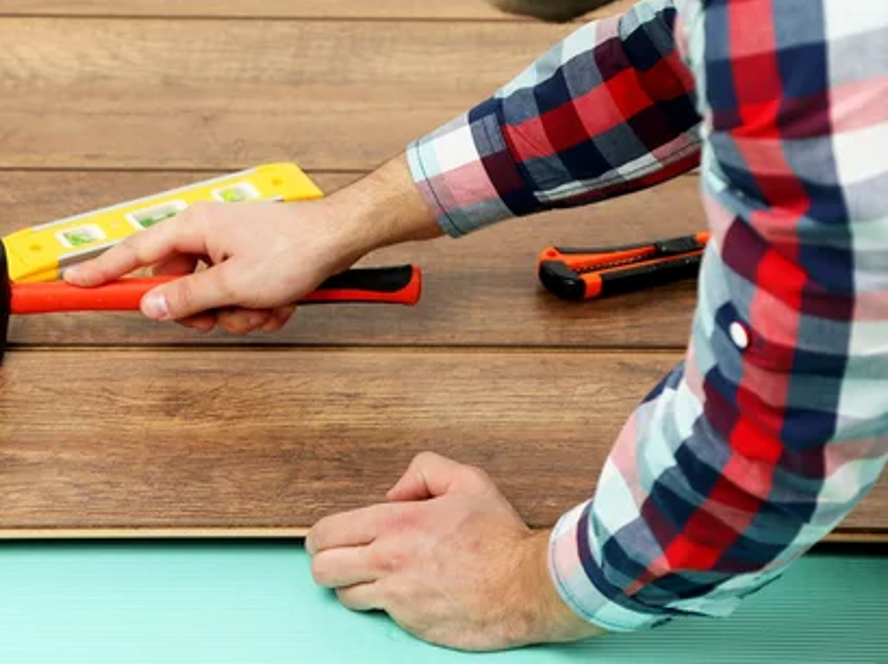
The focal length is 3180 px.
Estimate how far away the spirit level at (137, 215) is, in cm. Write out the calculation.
Endpoints: (7, 261), (313, 179)
Real span ≈ 19.9 cm
Apparent span = √((313 − 7)² + (261 − 179)²) = 317 px
Distance from the camera = focal length × real span / apparent span = 3180 × 19.9 / 317 = 199.6 cm
